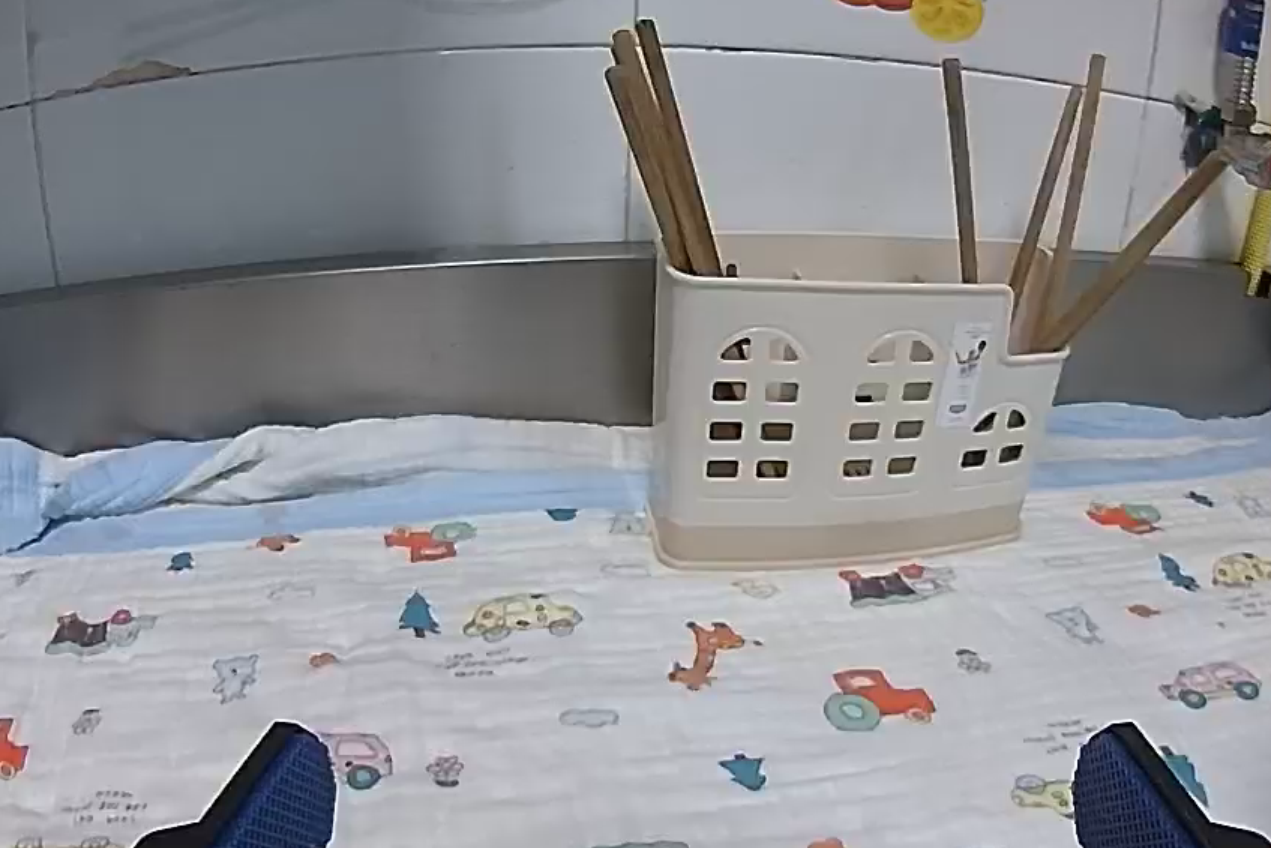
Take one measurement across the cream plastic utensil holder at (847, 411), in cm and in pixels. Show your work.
Real size ≈ 15.6 cm
Opposite edges: (857, 236), (857, 563)
Size in the image = 563 - 236 = 327 px
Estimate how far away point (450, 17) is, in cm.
41.2
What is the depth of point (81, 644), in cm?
34.1
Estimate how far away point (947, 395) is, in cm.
40.5
